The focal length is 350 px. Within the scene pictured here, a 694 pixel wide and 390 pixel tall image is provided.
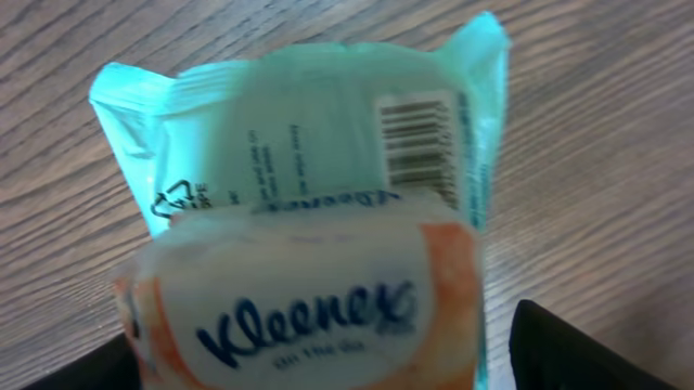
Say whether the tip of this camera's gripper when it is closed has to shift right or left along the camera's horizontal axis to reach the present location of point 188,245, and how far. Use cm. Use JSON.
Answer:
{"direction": "left", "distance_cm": 2.6}

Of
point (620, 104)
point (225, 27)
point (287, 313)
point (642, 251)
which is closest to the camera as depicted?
point (287, 313)

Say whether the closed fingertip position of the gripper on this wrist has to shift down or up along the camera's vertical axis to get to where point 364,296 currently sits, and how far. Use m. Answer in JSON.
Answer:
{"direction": "up", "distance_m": 0.018}

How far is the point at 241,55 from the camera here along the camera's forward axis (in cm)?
15.5

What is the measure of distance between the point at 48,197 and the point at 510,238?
0.796ft

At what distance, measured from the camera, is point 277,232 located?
61 mm

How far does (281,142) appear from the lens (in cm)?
6.6

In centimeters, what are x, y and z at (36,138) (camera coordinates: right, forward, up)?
(-14.3, 16.0, 2.7)

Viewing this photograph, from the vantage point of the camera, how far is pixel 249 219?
2.54 inches

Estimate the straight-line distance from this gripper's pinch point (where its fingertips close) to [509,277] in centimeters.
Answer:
15.2

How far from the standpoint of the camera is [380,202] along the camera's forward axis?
6.6cm

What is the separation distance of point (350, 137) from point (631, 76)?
18.2cm

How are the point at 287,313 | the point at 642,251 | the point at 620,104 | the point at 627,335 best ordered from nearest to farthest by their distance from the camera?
the point at 287,313 → the point at 620,104 → the point at 642,251 → the point at 627,335

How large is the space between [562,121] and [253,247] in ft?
0.590

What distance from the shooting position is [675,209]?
203 millimetres

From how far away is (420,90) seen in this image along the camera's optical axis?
68 millimetres

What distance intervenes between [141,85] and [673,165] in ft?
0.830

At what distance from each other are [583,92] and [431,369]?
0.174 meters

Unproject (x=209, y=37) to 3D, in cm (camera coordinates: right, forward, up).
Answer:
(-6.0, 15.2, 6.9)

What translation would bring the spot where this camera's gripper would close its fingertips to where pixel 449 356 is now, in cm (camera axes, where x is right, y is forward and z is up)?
(1.8, -3.5, 0.6)

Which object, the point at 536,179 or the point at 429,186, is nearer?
the point at 429,186

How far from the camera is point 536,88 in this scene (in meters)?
0.171

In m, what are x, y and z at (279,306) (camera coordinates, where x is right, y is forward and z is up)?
(-0.011, 0.055, -0.017)

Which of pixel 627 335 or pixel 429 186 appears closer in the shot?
pixel 429 186

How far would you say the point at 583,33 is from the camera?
0.538 feet

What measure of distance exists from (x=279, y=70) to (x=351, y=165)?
0.079 feet

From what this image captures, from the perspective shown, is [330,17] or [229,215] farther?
[330,17]
